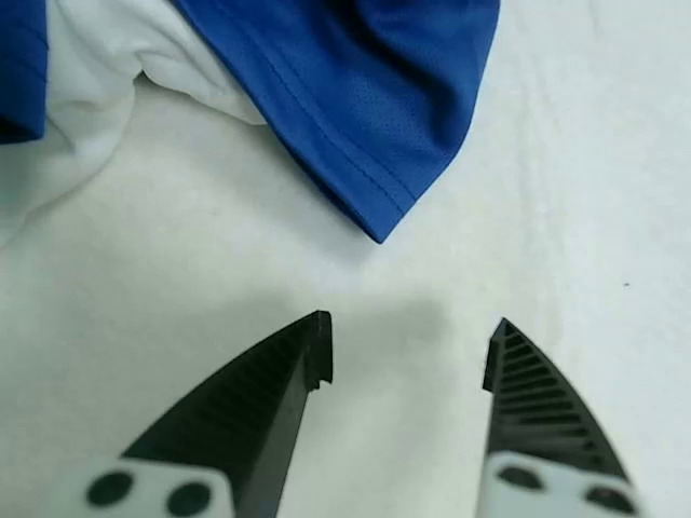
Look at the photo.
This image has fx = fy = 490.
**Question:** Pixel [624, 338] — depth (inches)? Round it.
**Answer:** 6 in.

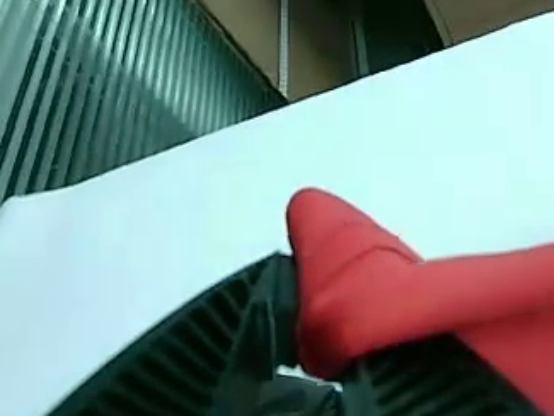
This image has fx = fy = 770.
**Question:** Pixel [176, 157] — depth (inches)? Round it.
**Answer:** 26 in.

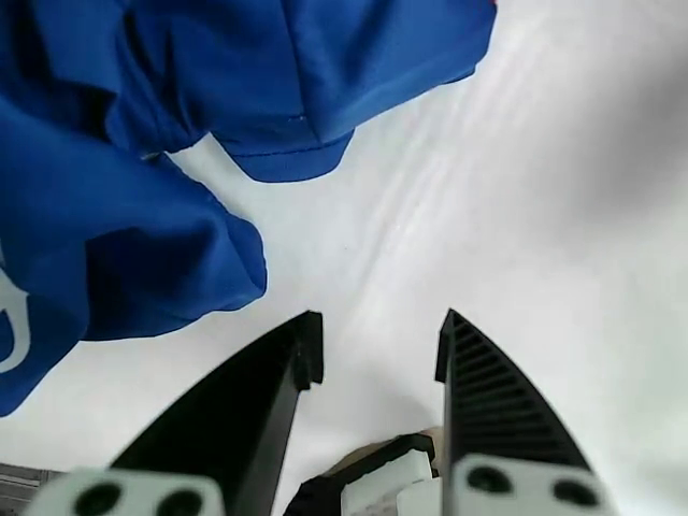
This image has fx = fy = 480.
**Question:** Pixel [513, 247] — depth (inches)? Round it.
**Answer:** 8 in.

